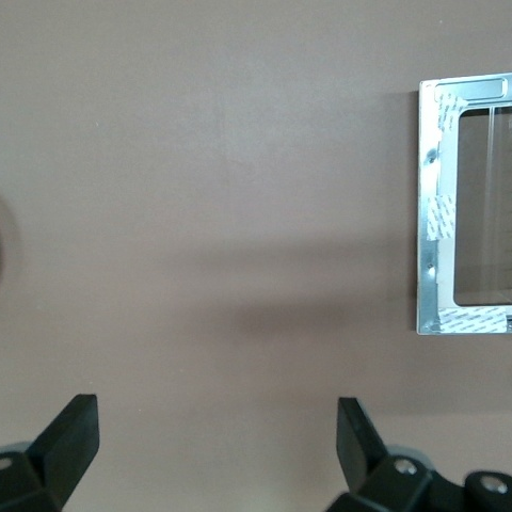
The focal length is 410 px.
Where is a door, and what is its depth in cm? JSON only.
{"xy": [434, 213], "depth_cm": 46.5}
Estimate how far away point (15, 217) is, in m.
0.537
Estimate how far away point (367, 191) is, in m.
0.500
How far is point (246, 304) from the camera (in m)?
0.538
